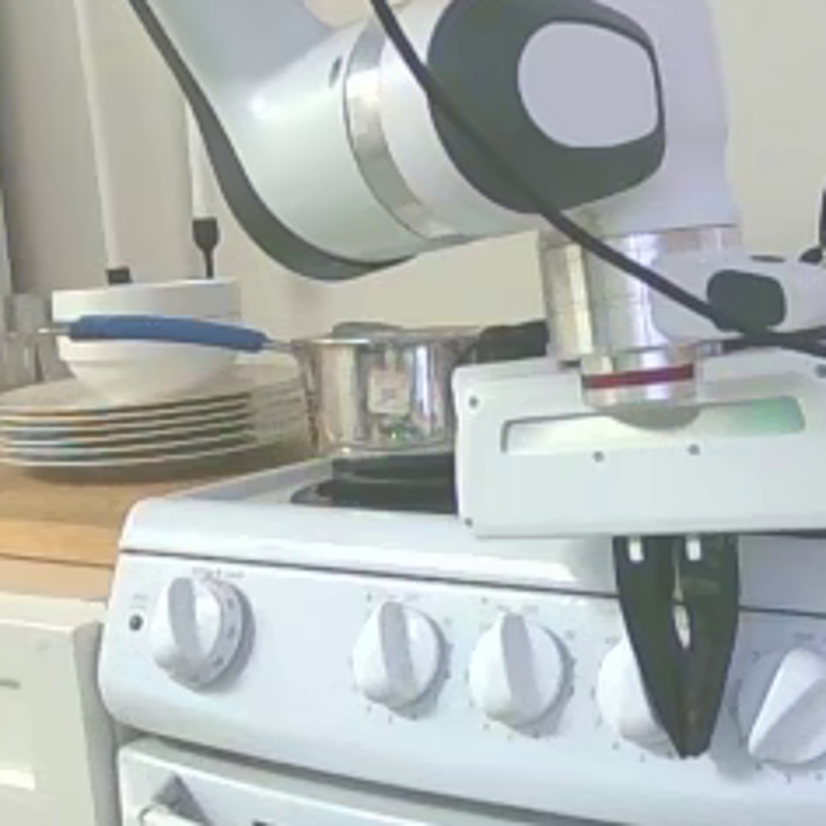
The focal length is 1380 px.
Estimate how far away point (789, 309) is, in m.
0.527
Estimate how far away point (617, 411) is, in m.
0.588
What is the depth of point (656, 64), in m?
0.519
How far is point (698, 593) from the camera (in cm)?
58.3
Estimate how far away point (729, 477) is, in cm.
56.2
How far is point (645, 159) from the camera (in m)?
0.515
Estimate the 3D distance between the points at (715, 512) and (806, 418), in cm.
5.6
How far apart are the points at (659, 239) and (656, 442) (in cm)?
8.7
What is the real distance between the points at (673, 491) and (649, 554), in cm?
3.4
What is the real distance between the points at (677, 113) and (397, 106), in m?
0.123
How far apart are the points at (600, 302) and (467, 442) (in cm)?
10.8
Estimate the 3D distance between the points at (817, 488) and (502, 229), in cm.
16.1
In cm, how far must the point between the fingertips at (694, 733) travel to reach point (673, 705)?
1.9
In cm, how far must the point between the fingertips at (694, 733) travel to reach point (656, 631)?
5.0
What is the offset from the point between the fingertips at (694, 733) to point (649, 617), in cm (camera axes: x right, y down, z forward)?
-2.0, -5.1, -0.7
